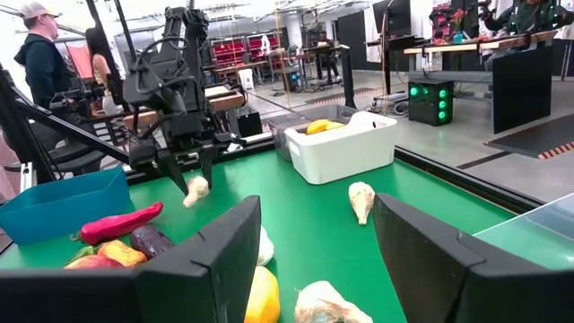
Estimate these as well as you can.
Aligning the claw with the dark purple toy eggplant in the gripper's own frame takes 186 millimeters to the left and 175 millimeters down.
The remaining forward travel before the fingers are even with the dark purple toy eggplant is 217 millimeters.
